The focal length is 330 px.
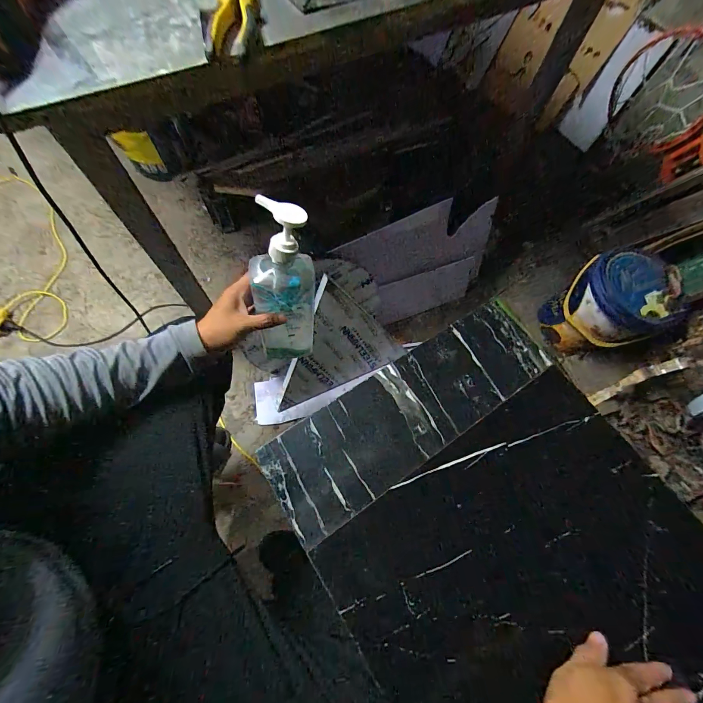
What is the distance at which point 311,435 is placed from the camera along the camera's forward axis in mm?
409

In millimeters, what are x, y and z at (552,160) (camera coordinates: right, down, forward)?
(802, -759, 1307)

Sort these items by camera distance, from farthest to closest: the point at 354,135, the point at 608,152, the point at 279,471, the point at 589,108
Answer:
the point at 589,108, the point at 608,152, the point at 354,135, the point at 279,471

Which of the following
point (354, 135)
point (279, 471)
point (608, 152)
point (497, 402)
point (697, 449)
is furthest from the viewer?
point (608, 152)

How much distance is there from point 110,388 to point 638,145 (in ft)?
5.343

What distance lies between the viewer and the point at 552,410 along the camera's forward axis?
43.9 centimetres

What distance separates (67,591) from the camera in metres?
0.351

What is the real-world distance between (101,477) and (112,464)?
0.018 metres

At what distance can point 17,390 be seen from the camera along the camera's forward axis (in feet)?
1.179

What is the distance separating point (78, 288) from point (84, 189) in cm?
35.0

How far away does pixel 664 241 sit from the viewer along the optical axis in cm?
93.1

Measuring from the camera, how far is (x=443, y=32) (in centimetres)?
62.6

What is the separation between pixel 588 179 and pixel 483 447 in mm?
1323

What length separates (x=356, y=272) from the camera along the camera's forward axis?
0.833m

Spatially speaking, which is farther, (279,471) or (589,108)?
(589,108)

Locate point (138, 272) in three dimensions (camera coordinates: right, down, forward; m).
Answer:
(-0.757, -0.279, 1.164)

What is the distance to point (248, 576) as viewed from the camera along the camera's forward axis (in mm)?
424

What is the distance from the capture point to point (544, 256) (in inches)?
53.10

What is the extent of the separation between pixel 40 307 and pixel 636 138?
6.725 ft

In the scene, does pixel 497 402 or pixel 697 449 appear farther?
pixel 697 449

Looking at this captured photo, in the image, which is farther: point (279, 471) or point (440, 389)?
point (440, 389)

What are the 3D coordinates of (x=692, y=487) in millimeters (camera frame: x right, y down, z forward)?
(903, 361, 870)

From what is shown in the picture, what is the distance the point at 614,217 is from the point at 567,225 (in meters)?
0.153
